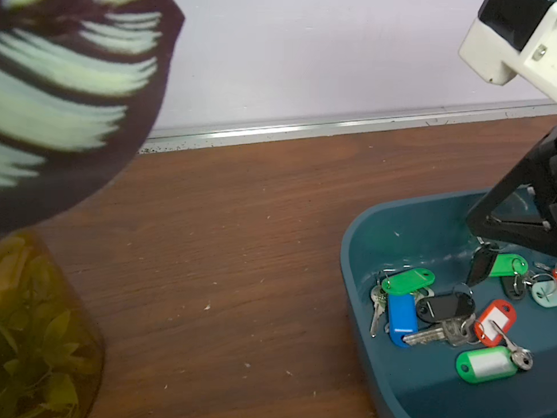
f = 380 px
Distance from the point at <248, 245> to the keys at <443, 328>? Use cm. Number only.
17.1
How far is the point at <163, 340> from the point at <486, 162>? Use cm. Number only.
35.6
Length of the straight line joining the point at <192, 335> and the point at <152, 219>? Use cm. Number only.
11.1
For the point at <192, 335> and the point at <248, 245>, which is farther from the camera?
point at <248, 245>
Give the depth of the keys at <443, 328> relative to the camera. Use cm. Number only.
27.1
